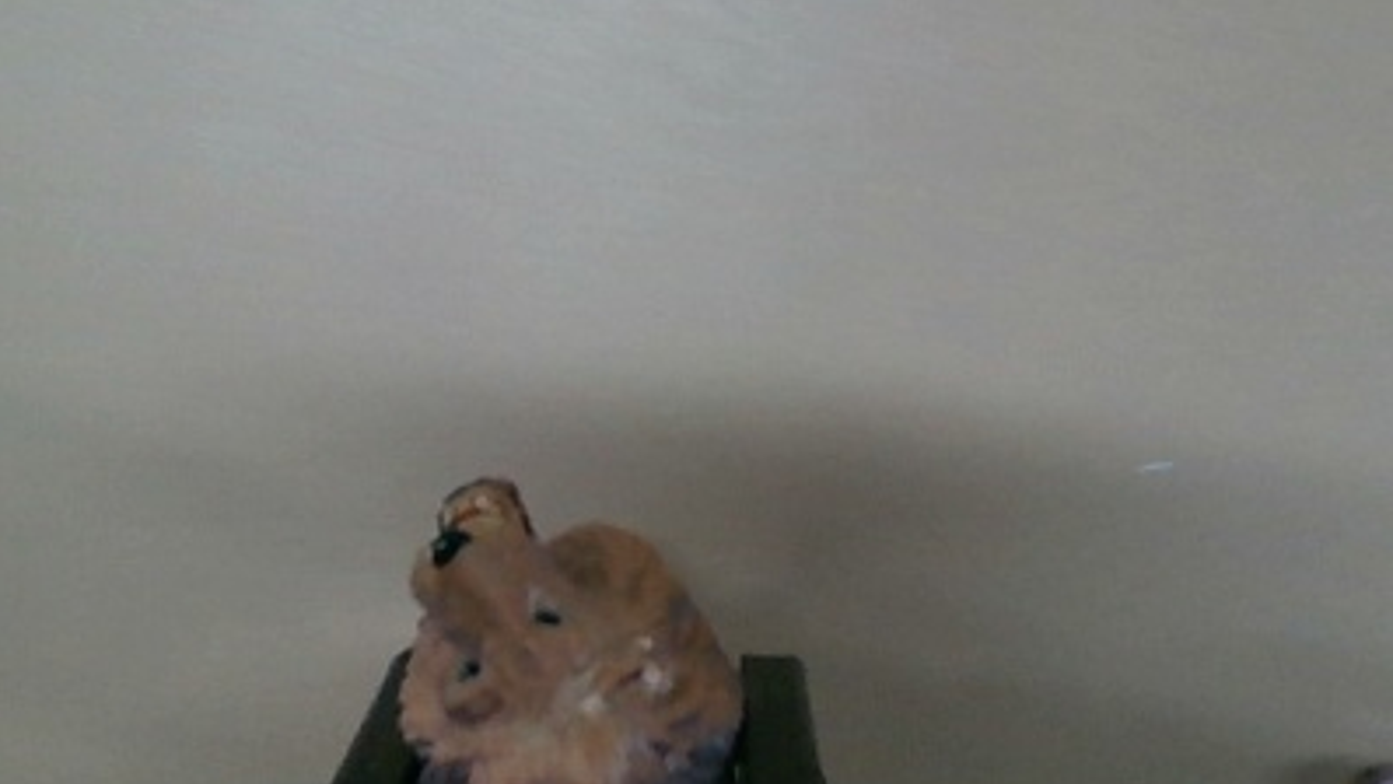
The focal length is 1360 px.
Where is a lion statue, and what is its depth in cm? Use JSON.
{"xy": [561, 670], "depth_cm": 12.9}
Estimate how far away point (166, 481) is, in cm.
24.4
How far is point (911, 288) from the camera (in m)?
0.243
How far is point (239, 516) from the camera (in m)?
0.244
